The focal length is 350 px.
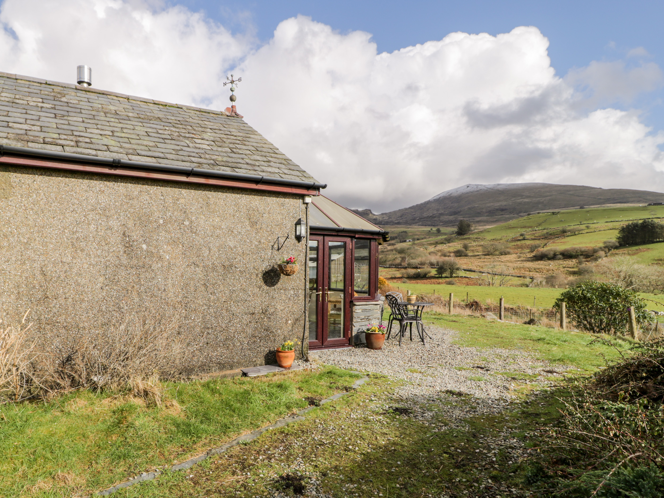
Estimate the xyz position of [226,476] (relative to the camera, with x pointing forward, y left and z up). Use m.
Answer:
(3.29, 1.00, -2.16)

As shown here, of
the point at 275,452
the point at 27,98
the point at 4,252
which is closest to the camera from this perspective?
the point at 275,452

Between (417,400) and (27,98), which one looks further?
(27,98)

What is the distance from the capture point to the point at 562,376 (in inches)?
268

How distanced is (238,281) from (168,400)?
2300 millimetres

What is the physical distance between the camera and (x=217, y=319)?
616 cm

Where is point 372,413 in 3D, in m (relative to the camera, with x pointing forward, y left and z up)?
(4.89, -0.58, -2.33)

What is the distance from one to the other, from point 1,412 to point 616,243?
172 ft

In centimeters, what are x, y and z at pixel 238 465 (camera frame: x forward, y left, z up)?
(348, 94, -218)

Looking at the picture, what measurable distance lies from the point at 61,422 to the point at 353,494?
3.38m

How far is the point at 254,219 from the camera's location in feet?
21.6

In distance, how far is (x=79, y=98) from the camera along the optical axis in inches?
283

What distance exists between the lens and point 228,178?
20.7ft

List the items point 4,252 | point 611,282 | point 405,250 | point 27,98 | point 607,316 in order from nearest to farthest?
point 4,252
point 27,98
point 607,316
point 611,282
point 405,250

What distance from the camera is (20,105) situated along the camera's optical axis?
6.15 m

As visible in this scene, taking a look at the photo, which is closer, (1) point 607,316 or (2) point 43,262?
(2) point 43,262

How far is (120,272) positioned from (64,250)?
800mm

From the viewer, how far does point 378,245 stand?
10.1 meters

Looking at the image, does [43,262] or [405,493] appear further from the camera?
[43,262]

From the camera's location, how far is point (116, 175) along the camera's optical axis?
553 centimetres

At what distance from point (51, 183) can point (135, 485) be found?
4451 mm

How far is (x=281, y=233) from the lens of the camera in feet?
22.5

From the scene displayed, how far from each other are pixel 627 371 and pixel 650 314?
12.1 m
